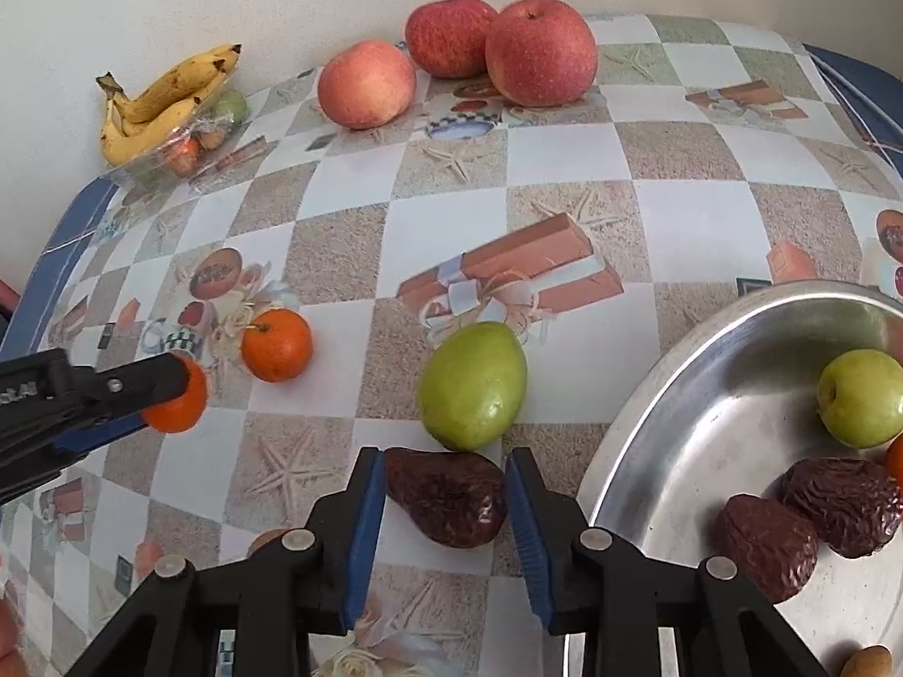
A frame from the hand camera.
Prompt: In the camera image, is it false that the green pear-shaped fruit at x=472, y=385 isn't on the dark wrinkled date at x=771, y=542's left?
Response: Yes

Prompt: Viewed from the camera, which direction does the dark wrinkled date move if it trades places with the green pear-shaped fruit at x=472, y=385: left or right?
Response: Left

